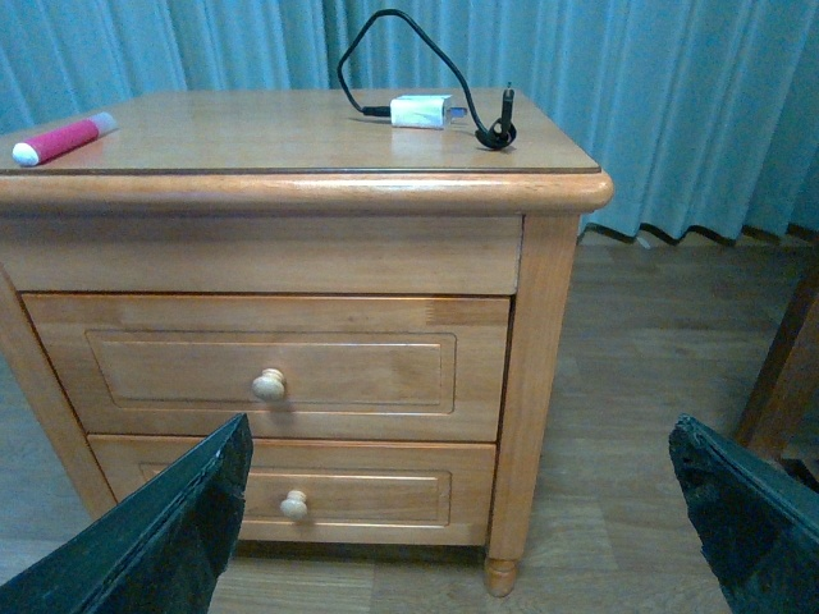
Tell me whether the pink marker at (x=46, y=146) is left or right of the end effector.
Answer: left
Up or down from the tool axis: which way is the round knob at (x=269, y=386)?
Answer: down
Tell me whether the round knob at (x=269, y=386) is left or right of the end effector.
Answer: left
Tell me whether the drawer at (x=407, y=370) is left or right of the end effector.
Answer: left
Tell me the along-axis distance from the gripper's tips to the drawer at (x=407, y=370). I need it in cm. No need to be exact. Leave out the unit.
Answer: 26
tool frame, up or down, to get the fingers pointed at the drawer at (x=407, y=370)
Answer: down
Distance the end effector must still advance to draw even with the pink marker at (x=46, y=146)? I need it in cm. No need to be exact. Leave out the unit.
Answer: 28
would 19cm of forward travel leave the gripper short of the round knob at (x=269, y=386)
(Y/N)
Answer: Y
